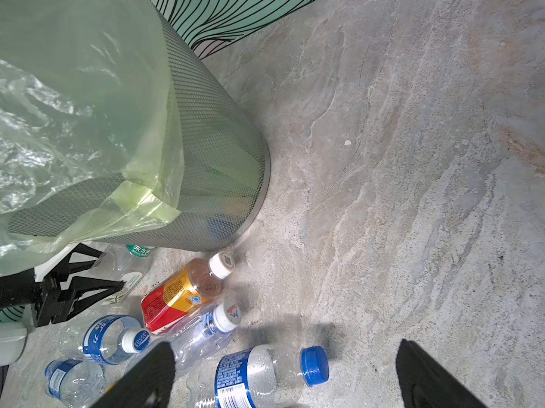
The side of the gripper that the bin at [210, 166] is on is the left.
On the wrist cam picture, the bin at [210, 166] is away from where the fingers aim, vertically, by 1.2 cm up.
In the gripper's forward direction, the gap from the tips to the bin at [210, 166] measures 18.8 cm.
